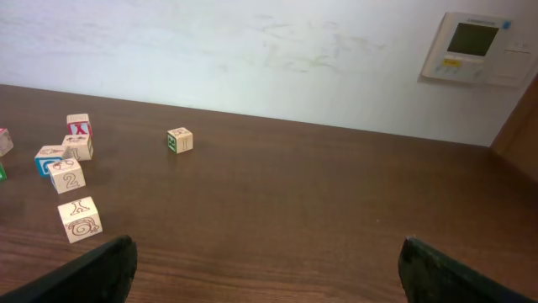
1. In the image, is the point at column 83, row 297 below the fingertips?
Yes.
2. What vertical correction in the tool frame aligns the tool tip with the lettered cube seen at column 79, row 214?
101 mm down.
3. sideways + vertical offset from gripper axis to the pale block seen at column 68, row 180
247 mm left, 102 mm down.
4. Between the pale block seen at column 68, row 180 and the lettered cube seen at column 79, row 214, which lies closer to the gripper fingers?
The lettered cube.
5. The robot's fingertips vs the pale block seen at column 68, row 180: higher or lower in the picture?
Lower.
